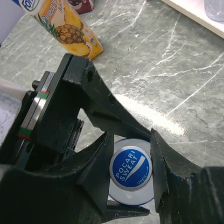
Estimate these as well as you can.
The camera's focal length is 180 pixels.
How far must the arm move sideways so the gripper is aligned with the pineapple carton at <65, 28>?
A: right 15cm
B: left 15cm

B: left 15cm

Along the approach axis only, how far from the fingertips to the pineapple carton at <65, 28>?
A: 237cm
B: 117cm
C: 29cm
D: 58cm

C: 29cm

